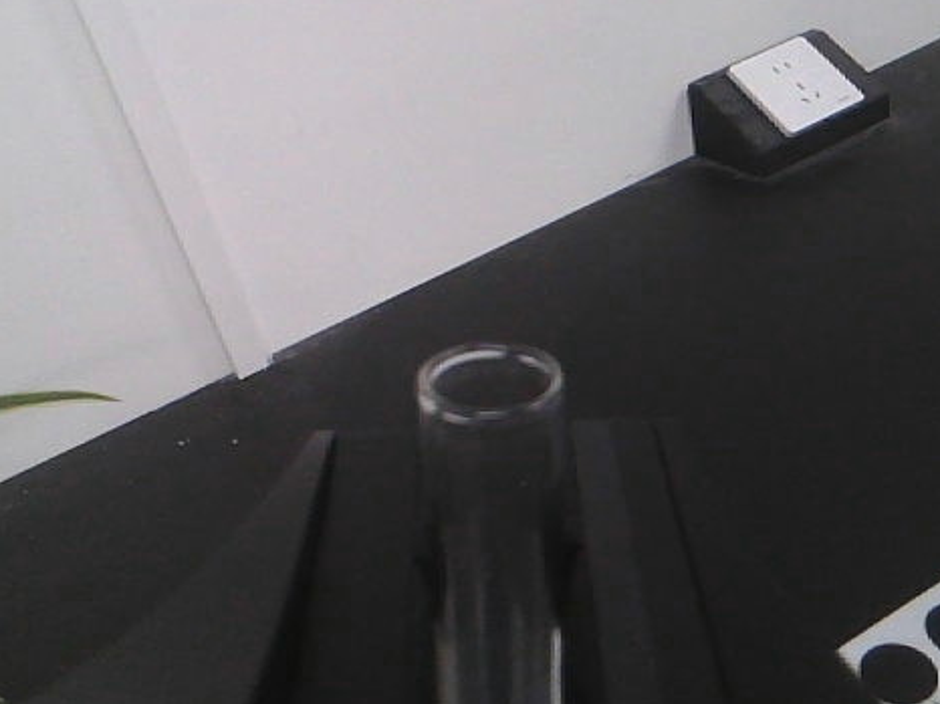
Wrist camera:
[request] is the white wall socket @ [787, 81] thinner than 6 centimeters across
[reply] no
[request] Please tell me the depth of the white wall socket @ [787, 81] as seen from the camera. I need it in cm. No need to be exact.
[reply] 86
